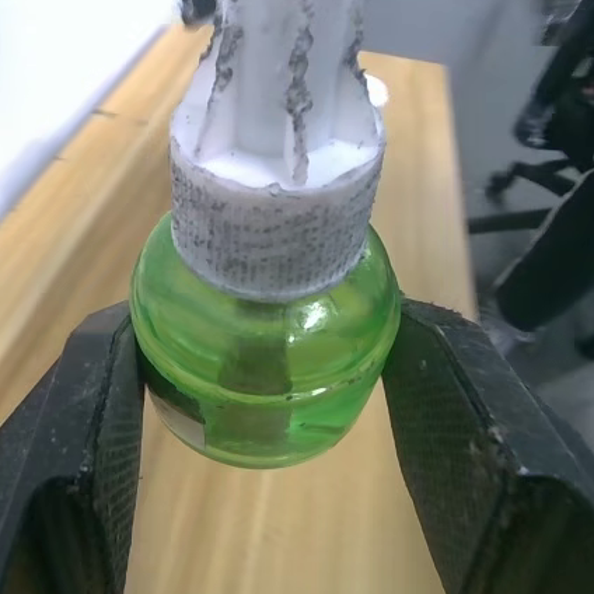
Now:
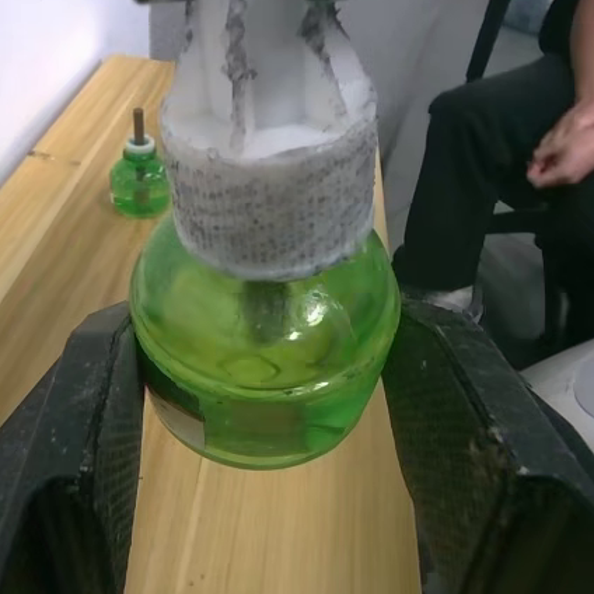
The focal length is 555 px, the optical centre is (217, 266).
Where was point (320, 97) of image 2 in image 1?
moved
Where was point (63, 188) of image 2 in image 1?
[130, 147]
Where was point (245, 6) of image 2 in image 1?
moved
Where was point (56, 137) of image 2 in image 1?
[123, 98]
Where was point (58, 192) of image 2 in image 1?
[125, 151]
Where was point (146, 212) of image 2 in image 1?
hidden
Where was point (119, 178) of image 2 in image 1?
hidden
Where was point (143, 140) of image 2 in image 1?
hidden
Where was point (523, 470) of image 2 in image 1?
on the gripper
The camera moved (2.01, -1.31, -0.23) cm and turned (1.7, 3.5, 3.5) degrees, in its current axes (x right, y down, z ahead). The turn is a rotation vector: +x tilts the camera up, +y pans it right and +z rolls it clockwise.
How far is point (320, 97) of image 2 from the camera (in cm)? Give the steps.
Same point in image 1: it moved, so can't triangulate
Estimated depth ≈ 5.7 cm
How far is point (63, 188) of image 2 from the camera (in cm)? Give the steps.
Same point in image 1: (130, 147)
Lens distortion: small
Without the rotation = (130, 147) rotated by (-1.7, -3.5, -3.5) degrees = (89, 169)
Disparity in x = 89 - 63 = 26 px
Pixels from centre = 89 - 217 = -128 px
Depth = (focal length * move right - pixels from centre * move ahead) / disparity = (555 * 2.01 - (-128) * (-0.23)) / 26 = (1115.55 - 29.44) / 26 = 1086.11 / 26 = 41.8 cm
